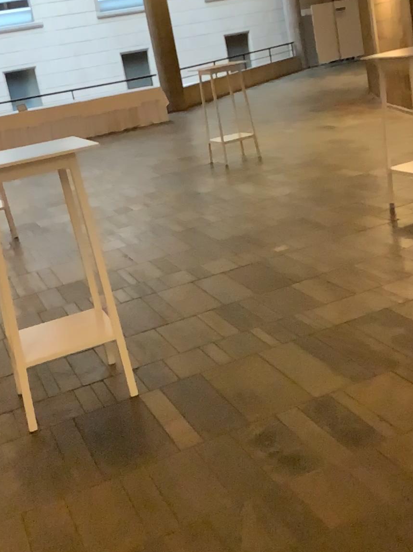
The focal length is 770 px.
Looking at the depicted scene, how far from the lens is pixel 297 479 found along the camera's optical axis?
8.89ft

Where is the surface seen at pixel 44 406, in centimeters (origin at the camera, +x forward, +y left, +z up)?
(368, 75, -60)

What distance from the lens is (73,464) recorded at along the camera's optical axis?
3.12 metres

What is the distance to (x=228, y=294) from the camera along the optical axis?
4.65 m

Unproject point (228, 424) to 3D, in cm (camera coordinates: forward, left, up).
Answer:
(318, -9, -60)

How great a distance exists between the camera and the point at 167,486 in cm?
283

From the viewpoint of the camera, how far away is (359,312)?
4.02 m

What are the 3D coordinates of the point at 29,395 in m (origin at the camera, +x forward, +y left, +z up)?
(3.77, 0.84, -0.56)

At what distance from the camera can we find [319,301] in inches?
168

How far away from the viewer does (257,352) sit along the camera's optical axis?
3798 mm

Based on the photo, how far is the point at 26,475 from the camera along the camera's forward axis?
311 cm

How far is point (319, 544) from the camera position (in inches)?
93.3
